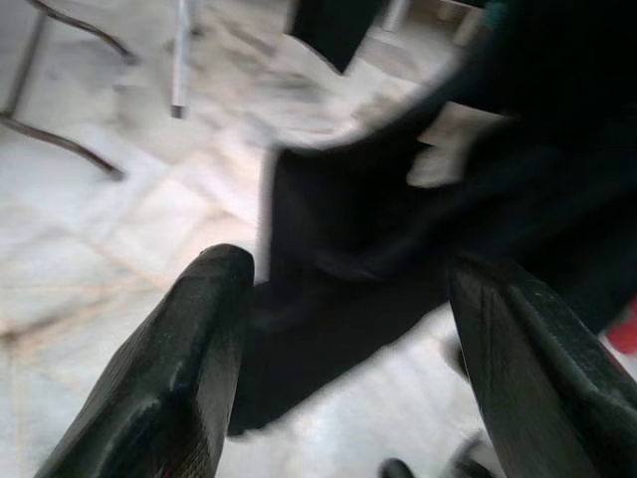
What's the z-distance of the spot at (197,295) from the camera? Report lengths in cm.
6.9 cm
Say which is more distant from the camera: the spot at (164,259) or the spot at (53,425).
The spot at (164,259)
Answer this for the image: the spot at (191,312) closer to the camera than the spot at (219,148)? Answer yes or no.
Yes
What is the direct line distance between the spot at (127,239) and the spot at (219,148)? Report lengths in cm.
34.8 cm
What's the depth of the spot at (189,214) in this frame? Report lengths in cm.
92.2 cm
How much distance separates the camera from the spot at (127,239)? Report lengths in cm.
85.0 cm
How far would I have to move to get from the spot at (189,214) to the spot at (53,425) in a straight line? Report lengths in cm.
47.1 cm
